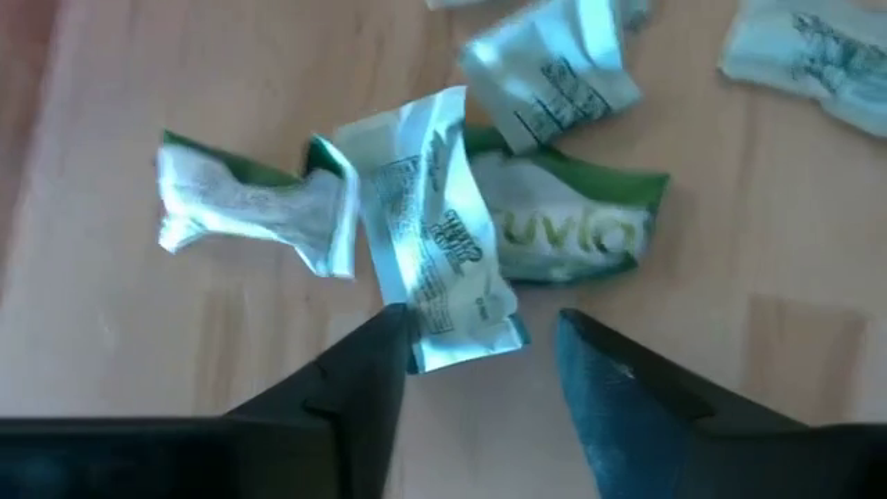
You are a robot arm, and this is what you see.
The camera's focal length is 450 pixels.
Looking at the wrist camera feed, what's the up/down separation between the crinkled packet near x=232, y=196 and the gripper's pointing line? Up by 3.6 centimeters
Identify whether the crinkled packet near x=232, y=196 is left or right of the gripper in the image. Left
